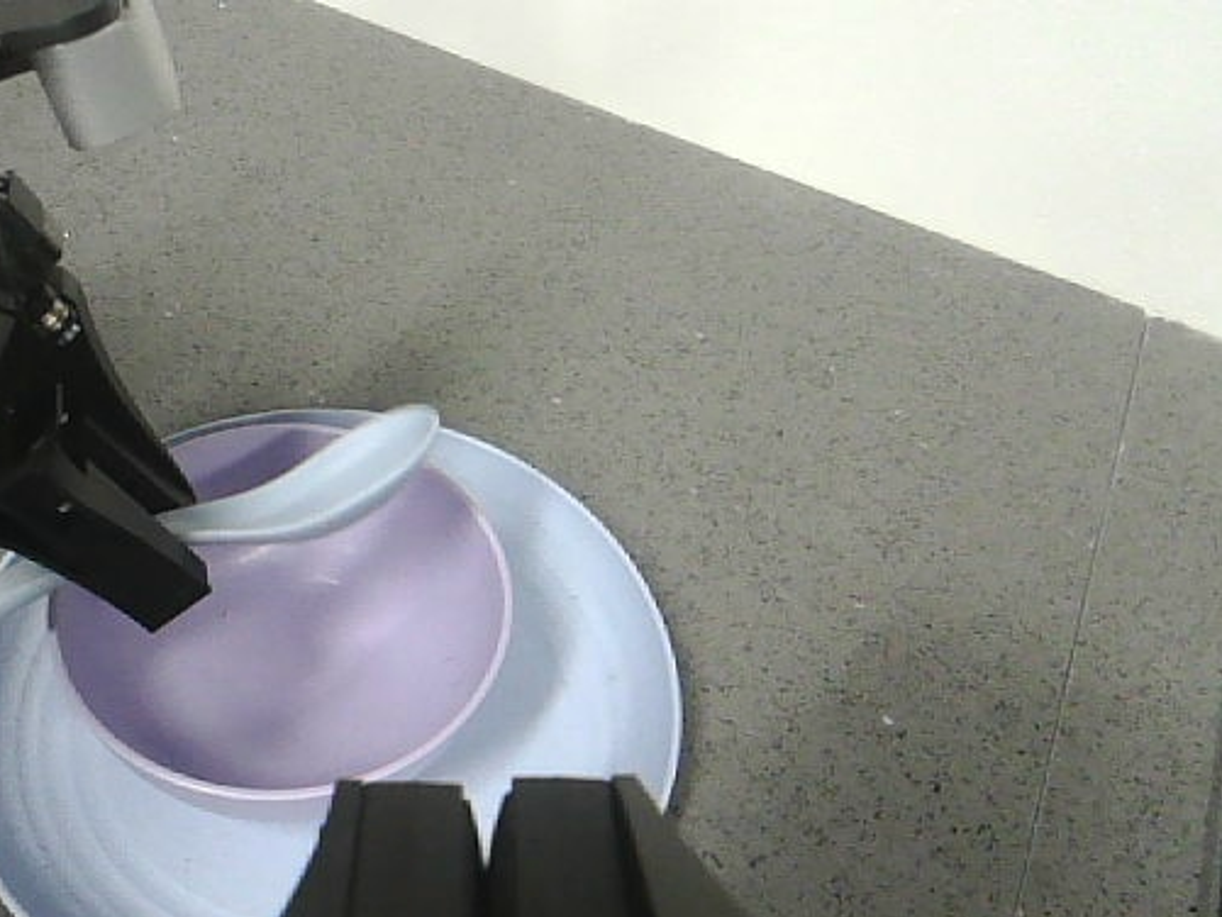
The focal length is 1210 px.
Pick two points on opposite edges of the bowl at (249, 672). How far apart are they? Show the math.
Physical size ≈ 12.5 cm
Edge pixels: (95, 724), (507, 588)
Size in the image = √((507 − 95)² + (724 − 588)²) = 434 px
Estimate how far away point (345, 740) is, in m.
0.386
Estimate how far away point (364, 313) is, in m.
0.528
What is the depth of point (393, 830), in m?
0.102
